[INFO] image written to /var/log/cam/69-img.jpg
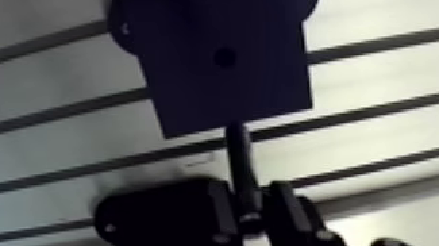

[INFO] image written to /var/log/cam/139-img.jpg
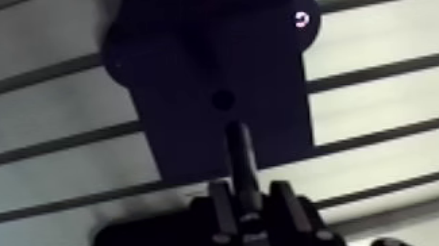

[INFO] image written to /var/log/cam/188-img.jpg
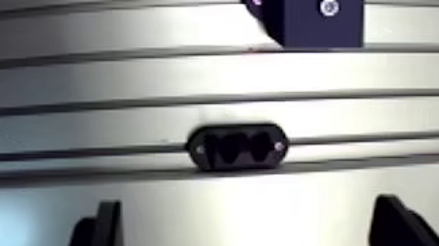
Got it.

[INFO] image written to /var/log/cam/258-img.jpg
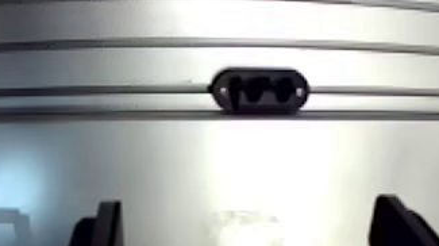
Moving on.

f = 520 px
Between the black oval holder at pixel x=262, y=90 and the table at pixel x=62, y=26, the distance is 216 mm.
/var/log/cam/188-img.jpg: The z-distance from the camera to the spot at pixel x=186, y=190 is 539 mm.
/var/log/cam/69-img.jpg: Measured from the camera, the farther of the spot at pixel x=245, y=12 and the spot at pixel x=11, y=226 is the spot at pixel x=11, y=226.
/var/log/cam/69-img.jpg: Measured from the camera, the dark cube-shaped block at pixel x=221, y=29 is 221 mm away.
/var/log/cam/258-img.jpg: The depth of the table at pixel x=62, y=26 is 509 mm.
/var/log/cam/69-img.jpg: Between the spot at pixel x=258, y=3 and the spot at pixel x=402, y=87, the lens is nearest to the spot at pixel x=258, y=3.
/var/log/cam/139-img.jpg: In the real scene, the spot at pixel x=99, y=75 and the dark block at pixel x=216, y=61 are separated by 101 mm, point to point.
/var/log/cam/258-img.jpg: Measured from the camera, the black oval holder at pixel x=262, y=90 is 539 mm away.
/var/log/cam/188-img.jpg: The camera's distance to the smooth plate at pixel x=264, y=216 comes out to 562 mm.
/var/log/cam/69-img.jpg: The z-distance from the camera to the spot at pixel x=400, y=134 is 353 mm.
